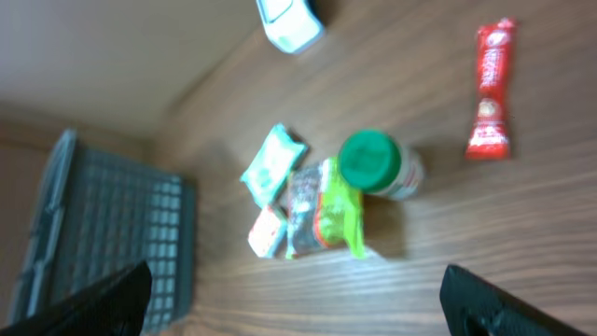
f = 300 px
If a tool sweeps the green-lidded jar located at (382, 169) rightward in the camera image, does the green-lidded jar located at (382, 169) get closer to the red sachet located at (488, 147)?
yes
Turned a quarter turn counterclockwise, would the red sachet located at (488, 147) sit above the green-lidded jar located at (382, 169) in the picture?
yes
